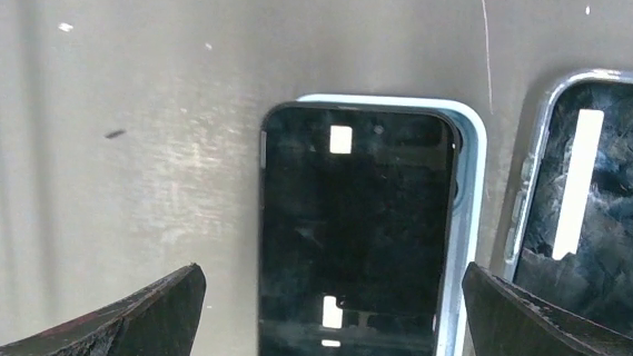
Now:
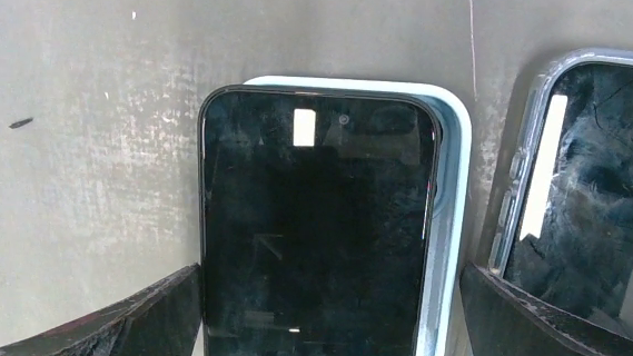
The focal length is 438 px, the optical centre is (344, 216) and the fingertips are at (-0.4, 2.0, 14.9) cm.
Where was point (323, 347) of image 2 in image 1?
[358, 323]
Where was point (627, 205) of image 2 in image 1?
[626, 203]
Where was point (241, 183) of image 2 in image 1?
[293, 182]
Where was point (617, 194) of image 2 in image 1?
[617, 193]
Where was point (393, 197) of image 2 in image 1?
[419, 195]
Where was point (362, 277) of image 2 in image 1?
[392, 263]
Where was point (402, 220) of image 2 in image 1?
[427, 214]
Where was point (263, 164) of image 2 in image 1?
[311, 166]
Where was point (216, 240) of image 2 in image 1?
[271, 229]
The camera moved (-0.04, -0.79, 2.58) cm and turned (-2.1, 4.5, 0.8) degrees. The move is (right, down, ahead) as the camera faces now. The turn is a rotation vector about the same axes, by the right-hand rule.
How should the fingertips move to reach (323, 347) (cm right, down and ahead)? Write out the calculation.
In image 1: (358, 323)
Lens distortion: small
With the camera's turn undone = (358, 323) rotated by (2.1, -4.5, -0.8) degrees = (325, 306)
Disparity in y = 306 - 347 = -41 px
Pixels from centre = 306 - 216 = 90 px
Depth = (focal length * move down - pixels from centre * move ahead) / disparity = (438 * (-0.79) - 90 * 2.58) / (-41) = (-346.02 - 232.2) / (-41) = -578.22 / (-41) = 14.1 cm
Right of the camera = (x - centre x) * depth / focal length = (323 - 344) * 14.1 / 438 = -0.7 cm
Down from the camera = (y - centre y) * depth / focal length = (347 - 216) * 14.1 / 438 = 4.2 cm
Offset = (right, down, depth) - fingertips = (-0.7, 4.2, 14.1) - (-0.4, 2.0, 14.9) = (-0.3, 2.2, -0.8) cm
Between the fingers? yes
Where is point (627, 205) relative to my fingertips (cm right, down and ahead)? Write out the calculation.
In image 1: (626, 203)
Lens distortion: small
With the camera's turn undone = (626, 203) rotated by (2.1, -4.5, -0.8) degrees = (580, 184)
Disparity in x = 580 - 627 = -47 px
Pixels from centre = 580 - 344 = 236 px
Depth = (focal length * move right - pixels from centre * move ahead) / disparity = (438 * (-0.04) - 236 * 2.58) / (-47) = (-17.52 - 608.88) / (-47) = -626.4 / (-47) = 13.3 cm
Right of the camera = (x - centre x) * depth / focal length = (627 - 344) * 13.3 / 438 = 8.6 cm
Down from the camera = (y - centre y) * depth / focal length = (205 - 216) * 13.3 / 438 = -0.3 cm
Offset = (right, down, depth) - fingertips = (8.6, -0.3, 13.3) - (-0.4, 2.0, 14.9) = (9.0, -2.3, -1.6) cm
Between the fingers? no
